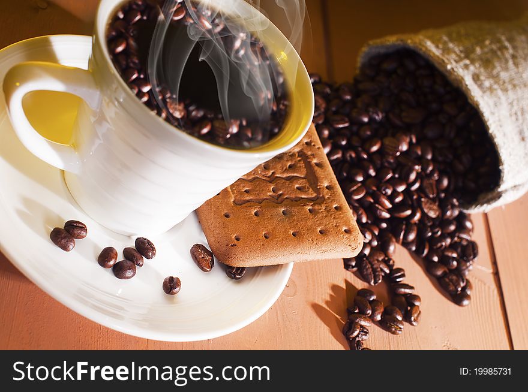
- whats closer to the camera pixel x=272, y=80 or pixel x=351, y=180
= pixel x=272, y=80
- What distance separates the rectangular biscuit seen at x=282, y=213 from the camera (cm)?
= 34.3
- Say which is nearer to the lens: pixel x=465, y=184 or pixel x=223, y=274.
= pixel x=223, y=274
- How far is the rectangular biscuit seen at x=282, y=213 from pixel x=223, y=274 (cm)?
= 3.9
